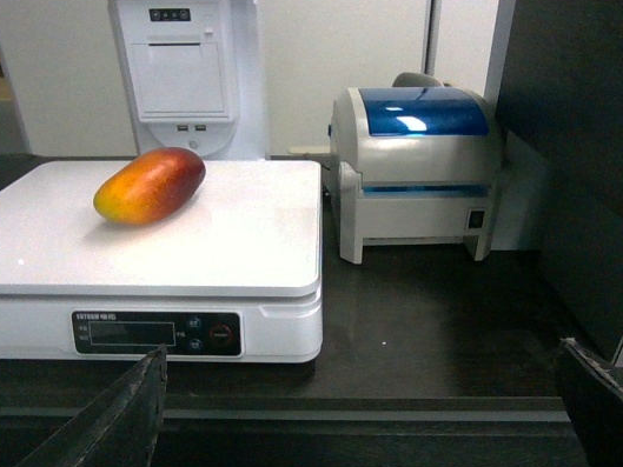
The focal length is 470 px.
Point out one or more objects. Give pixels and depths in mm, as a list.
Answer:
- blue-topped label printer (421, 169): 498 mm

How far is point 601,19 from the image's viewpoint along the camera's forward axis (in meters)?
0.32

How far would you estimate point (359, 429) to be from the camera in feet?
1.28

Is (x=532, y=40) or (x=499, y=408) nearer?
(x=499, y=408)

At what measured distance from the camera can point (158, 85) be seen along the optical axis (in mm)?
601

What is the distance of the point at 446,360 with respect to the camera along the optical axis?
0.41m

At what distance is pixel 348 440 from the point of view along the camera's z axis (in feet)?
1.29

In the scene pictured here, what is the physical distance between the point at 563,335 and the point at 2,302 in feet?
1.58

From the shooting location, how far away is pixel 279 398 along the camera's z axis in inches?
14.59

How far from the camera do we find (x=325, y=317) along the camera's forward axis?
18.34 inches

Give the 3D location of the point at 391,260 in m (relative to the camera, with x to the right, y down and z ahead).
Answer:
(0.095, 0.033, 0.565)

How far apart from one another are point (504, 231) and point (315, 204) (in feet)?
0.76

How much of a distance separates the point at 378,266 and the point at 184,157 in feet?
0.81

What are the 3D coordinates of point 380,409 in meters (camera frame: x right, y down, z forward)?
(0.056, 0.143, 0.377)

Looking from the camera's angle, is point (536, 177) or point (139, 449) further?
point (536, 177)

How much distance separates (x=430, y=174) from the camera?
1.642 ft

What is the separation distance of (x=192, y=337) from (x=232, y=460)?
126mm
